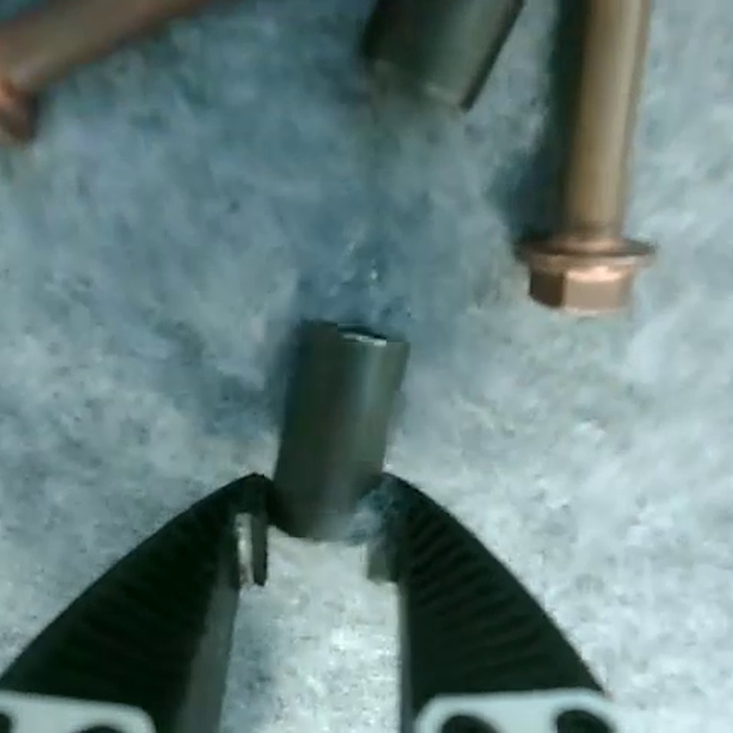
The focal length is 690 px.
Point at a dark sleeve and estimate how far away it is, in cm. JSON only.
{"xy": [342, 426], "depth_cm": 10.8}
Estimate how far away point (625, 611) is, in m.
0.145
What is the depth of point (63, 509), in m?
0.139
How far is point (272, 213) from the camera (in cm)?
11.3
